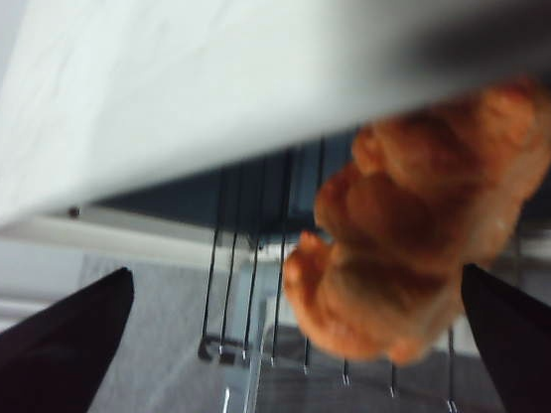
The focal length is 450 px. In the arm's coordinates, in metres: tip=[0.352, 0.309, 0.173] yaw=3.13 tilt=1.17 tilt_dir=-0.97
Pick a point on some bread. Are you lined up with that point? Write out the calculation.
Bread: pixel (438, 182)
Where the gripper would land if lowered straight down: (341, 289)
Offset right in the picture ≈ 0.033 m
Offset up in the picture ≈ 0.024 m
Picture right, in the arm's axes = (cos(yaw), sin(yaw)) = (cos(3.13), sin(3.13)) = (-1.000, 0.012)
Picture up, in the arm's axes = (-sin(yaw), cos(yaw)) = (-0.012, -1.000)
Move = offset right · picture right + offset up · picture up = 0.033 · (-1.000, 0.012) + 0.024 · (-0.012, -1.000) = (-0.033, -0.024) m
Goal = tip + move = (0.352, 0.309) + (-0.033, -0.024) = (0.319, 0.285) m
Length of the move = √((-0.033)² + (-0.024)²) = 0.041 m
Lined up (within 0.02 m)? 0.041 ≥ 0.02, so no
